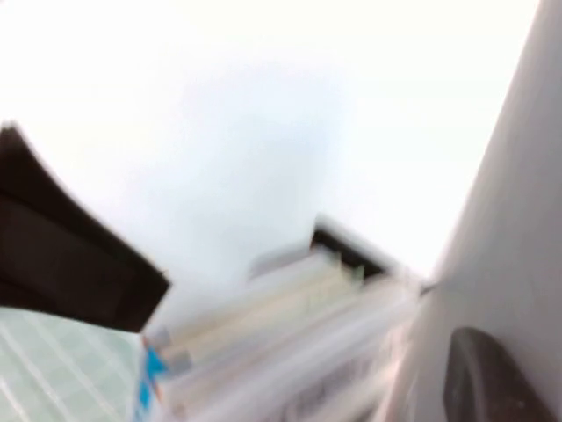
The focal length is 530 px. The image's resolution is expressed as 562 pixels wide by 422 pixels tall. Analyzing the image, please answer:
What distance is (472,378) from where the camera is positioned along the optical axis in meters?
0.09

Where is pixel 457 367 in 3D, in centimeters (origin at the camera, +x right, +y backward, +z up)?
(3.7, -10.7, -3.0)

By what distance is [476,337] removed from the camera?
10.5 centimetres

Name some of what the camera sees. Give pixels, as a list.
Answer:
- cover (519, 221)

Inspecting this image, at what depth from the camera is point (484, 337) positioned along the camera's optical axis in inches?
4.16

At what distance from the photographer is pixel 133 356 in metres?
0.64

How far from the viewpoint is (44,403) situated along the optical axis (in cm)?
55.5

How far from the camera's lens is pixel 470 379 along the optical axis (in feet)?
0.31

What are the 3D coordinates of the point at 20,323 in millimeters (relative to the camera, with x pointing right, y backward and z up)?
(-306, -648, -129)

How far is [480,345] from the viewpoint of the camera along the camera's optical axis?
101mm

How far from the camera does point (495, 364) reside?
0.308ft
